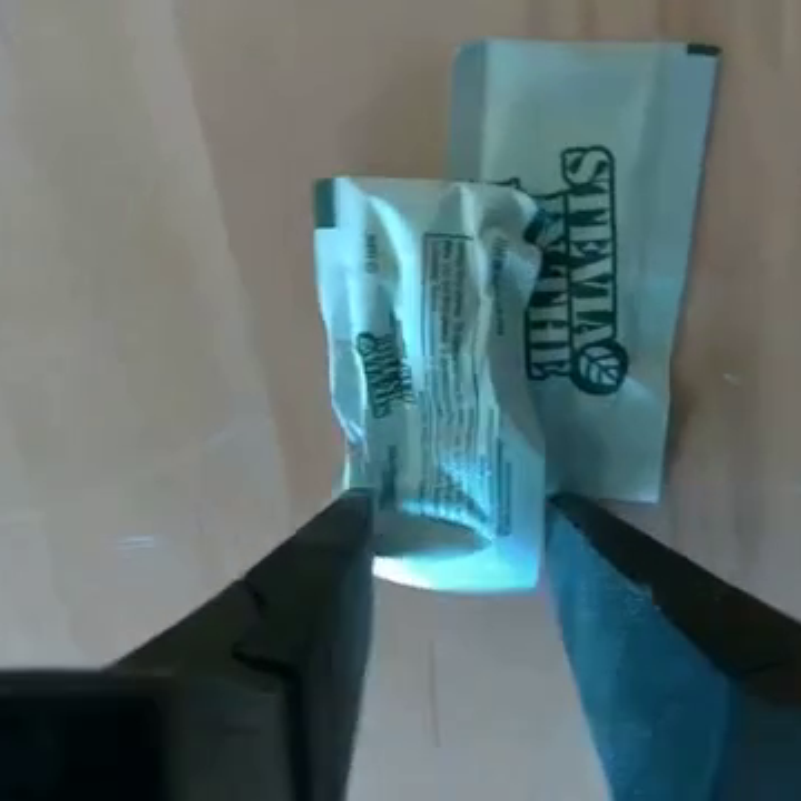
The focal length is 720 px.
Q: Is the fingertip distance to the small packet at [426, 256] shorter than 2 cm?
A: no
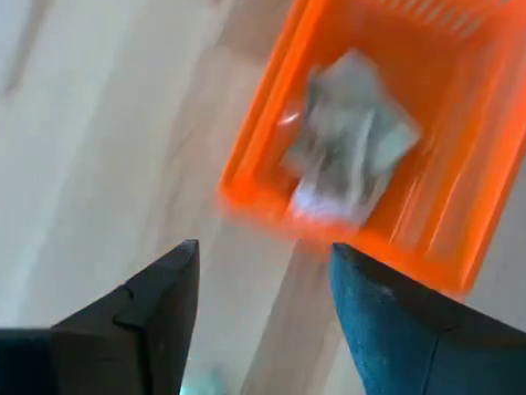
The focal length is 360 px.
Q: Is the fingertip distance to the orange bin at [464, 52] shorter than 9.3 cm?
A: no
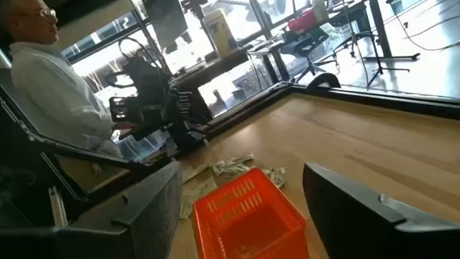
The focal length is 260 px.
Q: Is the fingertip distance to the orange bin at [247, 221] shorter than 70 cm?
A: yes
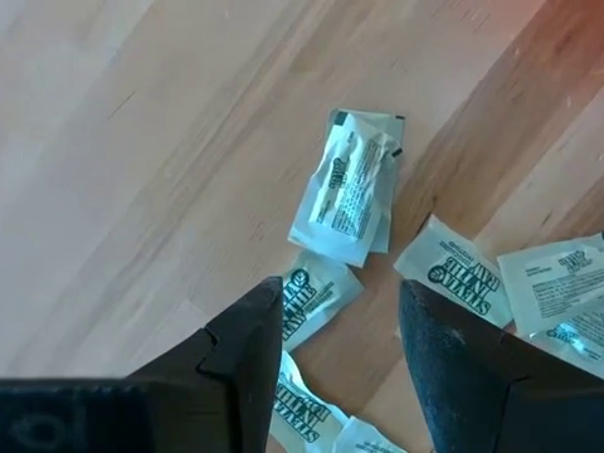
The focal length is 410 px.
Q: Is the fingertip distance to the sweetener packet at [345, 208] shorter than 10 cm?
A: yes
